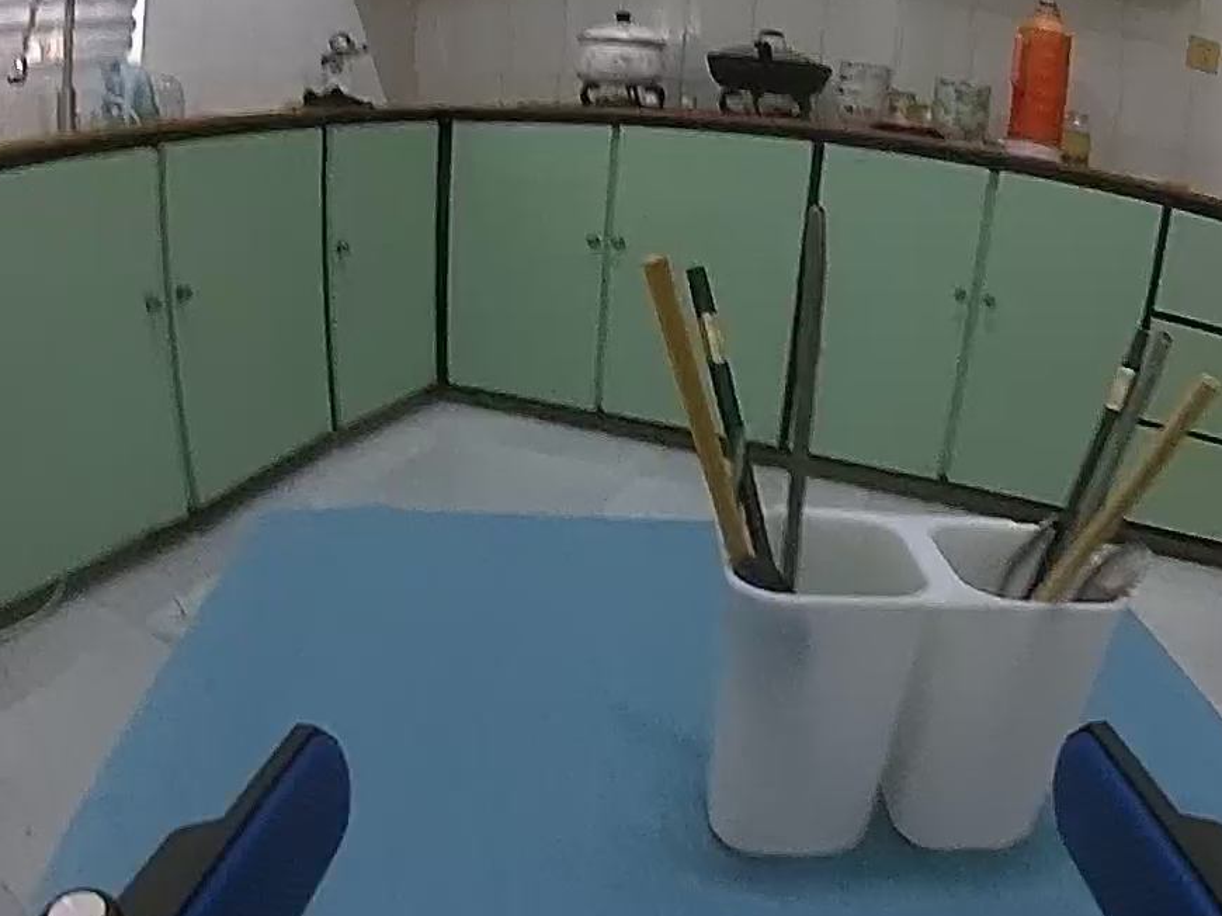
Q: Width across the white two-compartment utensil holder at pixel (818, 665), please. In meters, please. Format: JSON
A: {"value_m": 0.065}
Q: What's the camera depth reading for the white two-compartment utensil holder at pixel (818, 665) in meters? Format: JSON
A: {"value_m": 0.285}
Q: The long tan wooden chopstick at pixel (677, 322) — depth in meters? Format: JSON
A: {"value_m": 0.250}
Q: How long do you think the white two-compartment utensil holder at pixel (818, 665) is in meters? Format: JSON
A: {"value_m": 0.138}
